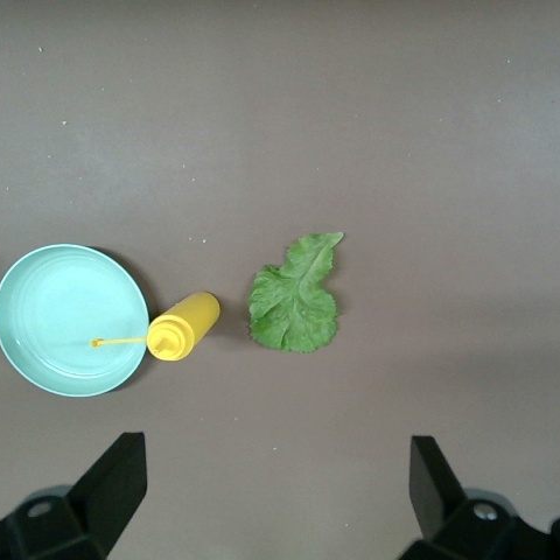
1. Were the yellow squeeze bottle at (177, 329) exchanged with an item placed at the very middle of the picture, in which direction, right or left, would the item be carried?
Left
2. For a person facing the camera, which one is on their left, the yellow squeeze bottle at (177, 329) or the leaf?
The leaf
